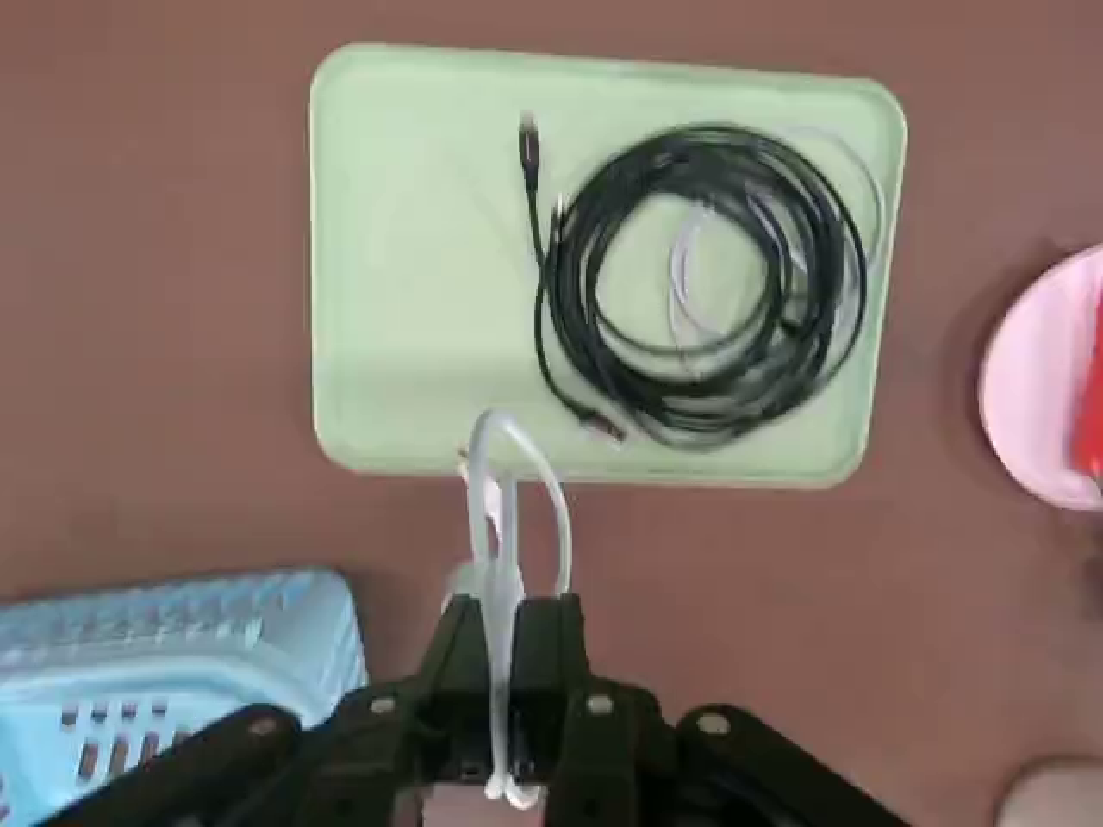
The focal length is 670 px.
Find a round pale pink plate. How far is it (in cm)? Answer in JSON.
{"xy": [1040, 352], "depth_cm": 46.0}
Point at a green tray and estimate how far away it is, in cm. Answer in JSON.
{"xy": [423, 279], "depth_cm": 43.8}
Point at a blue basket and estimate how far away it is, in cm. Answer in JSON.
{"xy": [112, 676], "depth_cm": 29.1}
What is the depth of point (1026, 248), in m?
0.453
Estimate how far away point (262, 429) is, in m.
0.451
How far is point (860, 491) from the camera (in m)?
0.480
